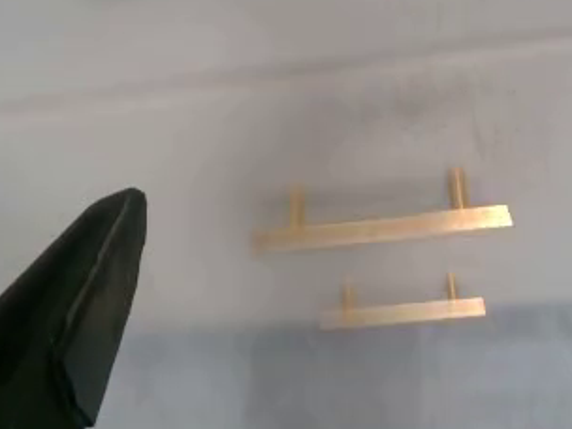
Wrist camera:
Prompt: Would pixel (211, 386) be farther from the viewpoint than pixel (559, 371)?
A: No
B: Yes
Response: B

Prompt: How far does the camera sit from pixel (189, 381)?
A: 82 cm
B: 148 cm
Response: A

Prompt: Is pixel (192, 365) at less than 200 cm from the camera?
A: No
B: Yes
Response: B

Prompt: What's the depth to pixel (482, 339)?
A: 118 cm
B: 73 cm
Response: B

